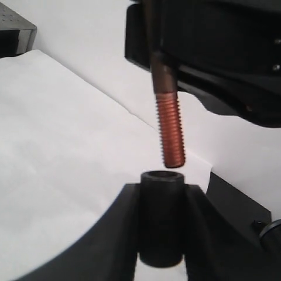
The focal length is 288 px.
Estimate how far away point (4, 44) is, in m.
0.703
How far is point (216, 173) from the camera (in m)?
0.733
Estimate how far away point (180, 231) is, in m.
0.105
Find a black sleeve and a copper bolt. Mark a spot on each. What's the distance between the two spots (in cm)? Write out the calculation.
Black sleeve: pixel (162, 228), depth: about 10.2 cm
Copper bolt: pixel (168, 128), depth: about 10.3 cm
Gap across the image: about 3.5 cm
Depth gap = 10.3 - 10.2 = 0.1 cm
Straight-line distance = sqrt(gap across the image^2 + depth gap^2) = sqrt(3.5^2 + 0.1^2) = 3.5 cm
